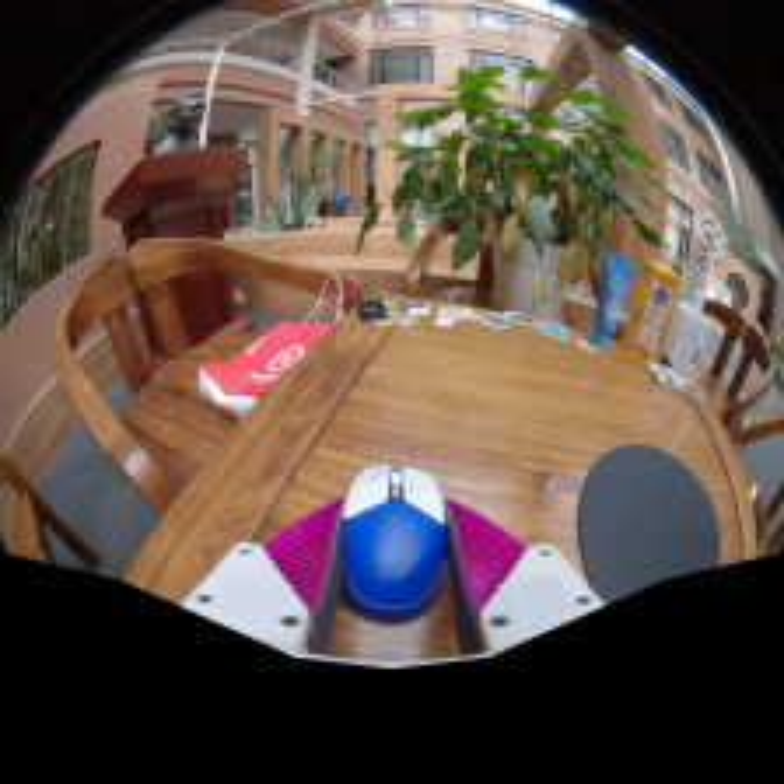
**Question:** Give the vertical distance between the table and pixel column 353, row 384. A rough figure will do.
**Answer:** 0 cm

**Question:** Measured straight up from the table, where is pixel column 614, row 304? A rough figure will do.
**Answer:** 8 cm

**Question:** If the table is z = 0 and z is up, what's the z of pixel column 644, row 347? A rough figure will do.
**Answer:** 3 cm

